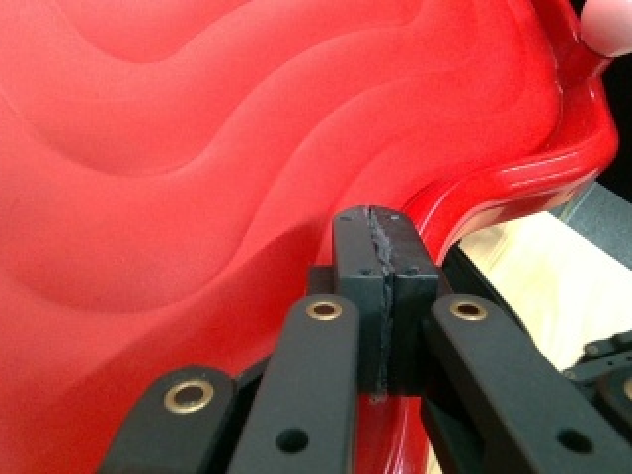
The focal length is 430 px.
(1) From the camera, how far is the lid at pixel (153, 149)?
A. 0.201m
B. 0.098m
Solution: B.
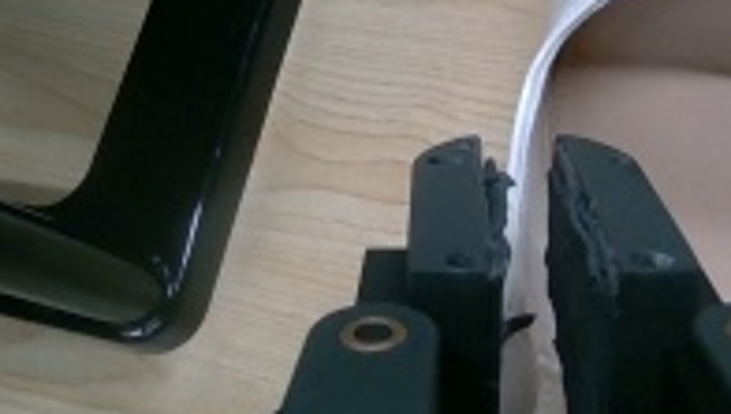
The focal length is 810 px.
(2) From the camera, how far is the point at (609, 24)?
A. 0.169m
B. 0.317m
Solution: A.
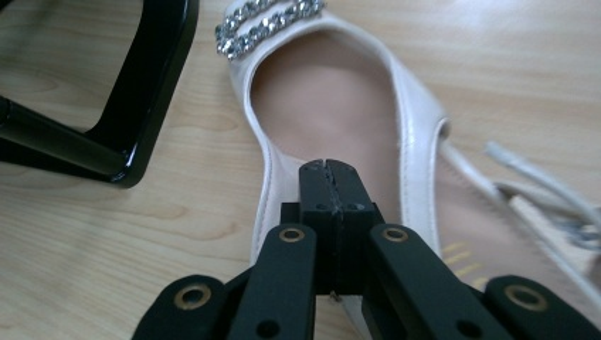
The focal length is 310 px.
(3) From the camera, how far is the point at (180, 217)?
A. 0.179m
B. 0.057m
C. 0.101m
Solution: A.
